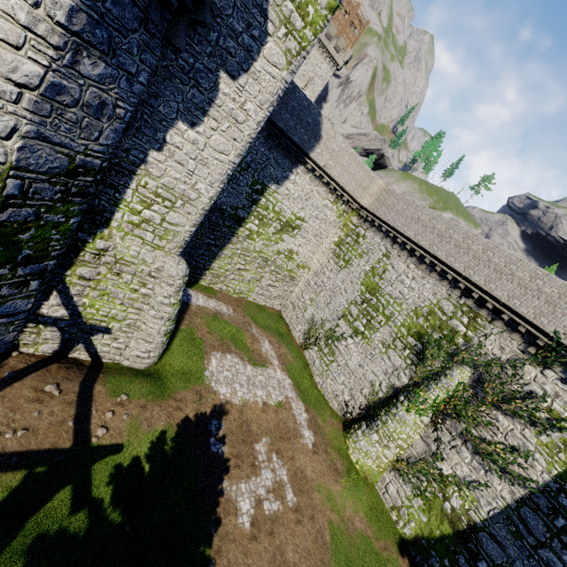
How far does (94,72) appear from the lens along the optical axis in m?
6.90

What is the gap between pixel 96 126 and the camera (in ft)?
25.8

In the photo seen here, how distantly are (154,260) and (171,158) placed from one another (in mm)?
4454

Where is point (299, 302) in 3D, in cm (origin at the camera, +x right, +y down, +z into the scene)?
(157, 193, 2878)

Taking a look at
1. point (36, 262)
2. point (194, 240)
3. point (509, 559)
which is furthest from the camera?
point (194, 240)

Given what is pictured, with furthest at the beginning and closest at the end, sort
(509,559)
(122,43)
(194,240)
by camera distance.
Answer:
(194,240) → (509,559) → (122,43)

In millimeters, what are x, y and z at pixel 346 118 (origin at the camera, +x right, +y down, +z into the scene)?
(17079, -44549, 76438)

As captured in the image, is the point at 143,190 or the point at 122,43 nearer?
the point at 122,43

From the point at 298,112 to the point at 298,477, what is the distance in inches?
881

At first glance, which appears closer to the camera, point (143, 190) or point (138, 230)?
point (143, 190)

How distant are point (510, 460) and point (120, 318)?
67.5 feet

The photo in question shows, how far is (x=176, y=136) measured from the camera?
1052 cm

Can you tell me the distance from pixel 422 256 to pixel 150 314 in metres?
18.7

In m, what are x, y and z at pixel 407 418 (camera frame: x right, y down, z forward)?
(7.69, 8.35, 17.52)

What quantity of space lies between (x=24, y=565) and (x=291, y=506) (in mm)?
10426

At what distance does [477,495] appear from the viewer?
14.9m

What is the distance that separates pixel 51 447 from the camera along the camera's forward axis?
31.0ft

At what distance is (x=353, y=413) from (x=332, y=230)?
16.0 metres

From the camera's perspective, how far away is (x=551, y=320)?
14.7 metres

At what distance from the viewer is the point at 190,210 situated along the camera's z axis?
12375 millimetres

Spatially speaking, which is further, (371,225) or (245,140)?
(371,225)

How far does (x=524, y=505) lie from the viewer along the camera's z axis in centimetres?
1367

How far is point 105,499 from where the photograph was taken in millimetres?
9789
